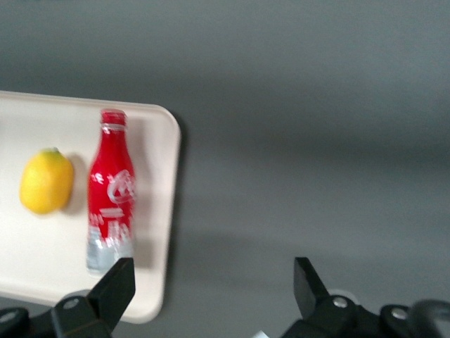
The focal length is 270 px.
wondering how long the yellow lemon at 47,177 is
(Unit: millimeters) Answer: approx. 78mm
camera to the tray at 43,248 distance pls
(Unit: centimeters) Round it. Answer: approx. 36cm
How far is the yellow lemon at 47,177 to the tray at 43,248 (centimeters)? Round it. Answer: approx. 11cm
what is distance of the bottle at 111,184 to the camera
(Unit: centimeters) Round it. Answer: approx. 31cm
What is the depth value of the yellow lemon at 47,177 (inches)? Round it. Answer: approx. 12in
